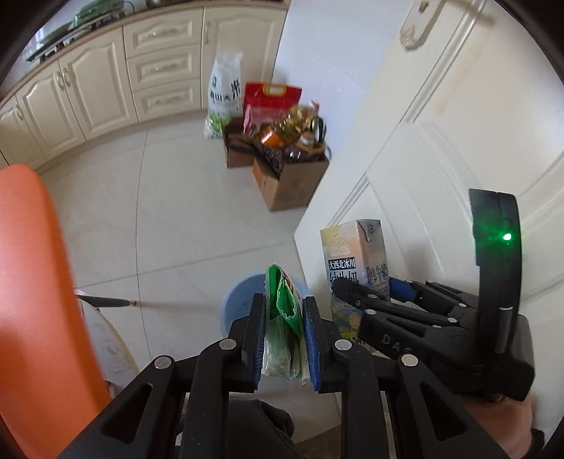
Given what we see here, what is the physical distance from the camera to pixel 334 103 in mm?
685

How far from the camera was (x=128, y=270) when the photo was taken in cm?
74.8

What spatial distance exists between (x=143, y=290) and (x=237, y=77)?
1010 millimetres

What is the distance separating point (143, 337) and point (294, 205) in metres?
0.851

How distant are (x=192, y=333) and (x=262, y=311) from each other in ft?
2.461

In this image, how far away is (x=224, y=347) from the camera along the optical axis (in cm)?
7.5

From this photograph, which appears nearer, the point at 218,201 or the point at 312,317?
the point at 312,317

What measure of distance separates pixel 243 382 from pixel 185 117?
1498 mm

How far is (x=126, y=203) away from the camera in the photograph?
2.804ft

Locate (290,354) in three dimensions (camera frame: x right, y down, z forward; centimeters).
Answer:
(0.3, 5.5, 10.5)

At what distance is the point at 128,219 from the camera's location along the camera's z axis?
32.67 inches

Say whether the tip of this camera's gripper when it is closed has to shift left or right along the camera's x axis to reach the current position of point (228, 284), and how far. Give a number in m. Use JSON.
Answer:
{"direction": "left", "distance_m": 0.208}

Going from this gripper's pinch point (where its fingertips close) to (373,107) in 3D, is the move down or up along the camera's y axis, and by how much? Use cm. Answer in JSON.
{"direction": "up", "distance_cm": 35.4}

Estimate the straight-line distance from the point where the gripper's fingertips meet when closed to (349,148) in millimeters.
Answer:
528

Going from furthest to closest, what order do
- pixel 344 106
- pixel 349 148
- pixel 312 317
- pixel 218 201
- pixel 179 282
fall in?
pixel 218 201 → pixel 179 282 → pixel 344 106 → pixel 349 148 → pixel 312 317

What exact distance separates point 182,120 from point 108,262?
3.068 feet

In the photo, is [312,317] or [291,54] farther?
[291,54]

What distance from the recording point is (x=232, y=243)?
0.894 m

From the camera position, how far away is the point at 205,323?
747 mm

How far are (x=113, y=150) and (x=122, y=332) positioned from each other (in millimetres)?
1027

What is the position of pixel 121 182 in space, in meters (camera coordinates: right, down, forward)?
(-0.829, -0.328, 0.891)

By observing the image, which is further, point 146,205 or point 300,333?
point 146,205

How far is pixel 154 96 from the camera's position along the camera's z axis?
3.002ft

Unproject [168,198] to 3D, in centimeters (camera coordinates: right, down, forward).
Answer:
(-52.4, -21.9, 91.3)

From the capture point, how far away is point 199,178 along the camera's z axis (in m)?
0.984

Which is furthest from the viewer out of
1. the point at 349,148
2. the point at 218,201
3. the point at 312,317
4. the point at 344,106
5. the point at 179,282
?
the point at 218,201

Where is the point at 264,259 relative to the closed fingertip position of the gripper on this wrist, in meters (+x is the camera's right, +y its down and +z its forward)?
(-0.076, 0.018, 0.763)
